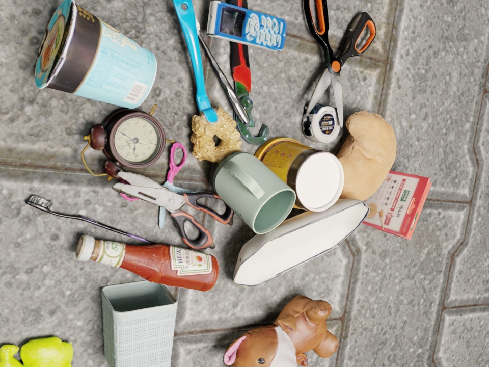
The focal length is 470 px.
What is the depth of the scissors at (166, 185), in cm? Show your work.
Edge pixels: (179, 142), (129, 200)
Physical size parallel to the image plane ≈ 11.2 cm
Apparent size = sqrt((179 - 129)^2 + (200 - 142)^2) = 77 px
Distance = focal length * physical size / apparent size = 470 * 11.2 / 77 = 68.4 cm
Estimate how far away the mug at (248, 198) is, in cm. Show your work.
Edge pixels: (222, 160), (283, 221)
Physical size parallel to the image plane ≈ 12.4 cm
Apparent size = sqrt((283 - 222)^2 + (221 - 160)^2) = 86 px
Distance = focal length * physical size / apparent size = 470 * 12.4 / 86 = 67.8 cm
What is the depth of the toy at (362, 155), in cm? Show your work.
Edge pixels: (376, 113), (353, 199)
Physical size parallel to the image plane ≈ 15.7 cm
Apparent size = sqrt((376 - 353)^2 + (199 - 113)^2) = 89 px
Distance = focal length * physical size / apparent size = 470 * 15.7 / 89 = 82.9 cm
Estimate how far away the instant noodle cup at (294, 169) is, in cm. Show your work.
Edge pixels: (276, 137), (331, 206)
Physical size parallel to the image plane ≈ 14.1 cm
Apparent size = sqrt((331 - 276)^2 + (206 - 137)^2) = 88 px
Distance = focal length * physical size / apparent size = 470 * 14.1 / 88 = 75.3 cm
